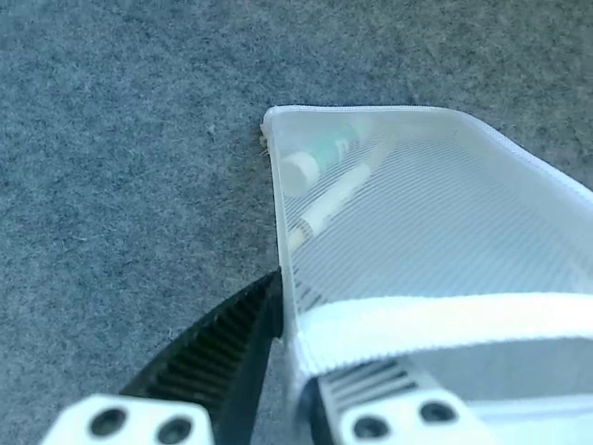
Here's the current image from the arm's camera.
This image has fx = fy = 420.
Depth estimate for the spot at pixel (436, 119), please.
26.4 cm
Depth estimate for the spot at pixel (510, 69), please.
27.6 cm
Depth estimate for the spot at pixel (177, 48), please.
27.7 cm
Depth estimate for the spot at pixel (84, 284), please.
26.3 cm
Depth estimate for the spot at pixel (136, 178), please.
26.9 cm
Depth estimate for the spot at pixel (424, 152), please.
24.9 cm
